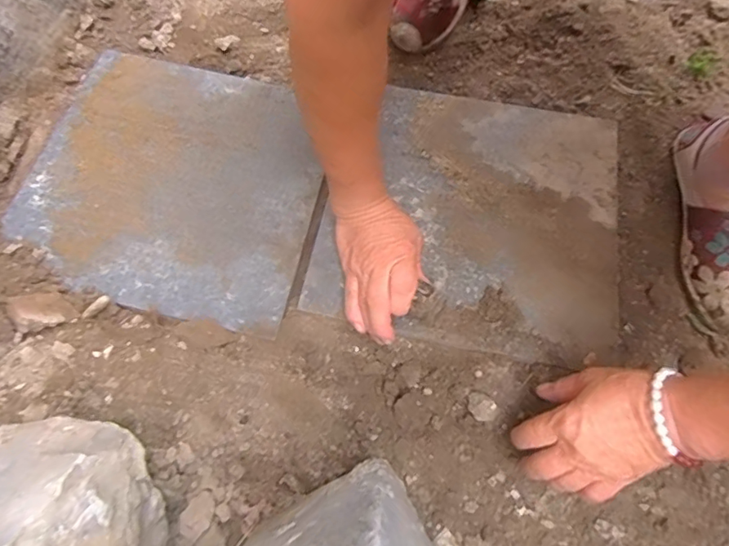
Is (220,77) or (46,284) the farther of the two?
(220,77)

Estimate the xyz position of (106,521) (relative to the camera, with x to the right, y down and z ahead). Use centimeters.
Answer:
(-16.1, 15.4, 31.1)

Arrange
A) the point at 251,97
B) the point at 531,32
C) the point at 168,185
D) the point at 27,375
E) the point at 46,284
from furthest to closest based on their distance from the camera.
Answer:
the point at 531,32 > the point at 251,97 > the point at 168,185 > the point at 46,284 > the point at 27,375

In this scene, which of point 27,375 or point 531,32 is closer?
point 27,375

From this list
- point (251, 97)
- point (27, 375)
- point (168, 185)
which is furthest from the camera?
point (251, 97)

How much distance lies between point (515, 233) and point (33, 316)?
18.21 inches

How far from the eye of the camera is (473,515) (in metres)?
0.45

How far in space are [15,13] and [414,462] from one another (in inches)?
24.17

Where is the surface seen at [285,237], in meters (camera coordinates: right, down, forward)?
(-0.083, -0.037, 0.518)

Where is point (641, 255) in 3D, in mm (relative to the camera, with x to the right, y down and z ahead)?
(292, -20, 544)

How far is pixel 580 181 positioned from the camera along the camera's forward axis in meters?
0.56

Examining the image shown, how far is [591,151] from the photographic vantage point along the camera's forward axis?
1.882ft

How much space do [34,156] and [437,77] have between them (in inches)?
19.26

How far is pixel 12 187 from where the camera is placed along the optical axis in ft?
1.71

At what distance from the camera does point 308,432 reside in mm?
460

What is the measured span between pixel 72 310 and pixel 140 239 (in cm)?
9.3

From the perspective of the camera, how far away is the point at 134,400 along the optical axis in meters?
0.41

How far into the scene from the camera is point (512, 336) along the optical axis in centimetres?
47.9

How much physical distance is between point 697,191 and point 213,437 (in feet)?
1.76

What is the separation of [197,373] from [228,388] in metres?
0.03

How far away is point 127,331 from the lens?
1.516ft

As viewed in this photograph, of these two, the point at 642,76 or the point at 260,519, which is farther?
the point at 642,76

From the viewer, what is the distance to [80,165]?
0.53 meters
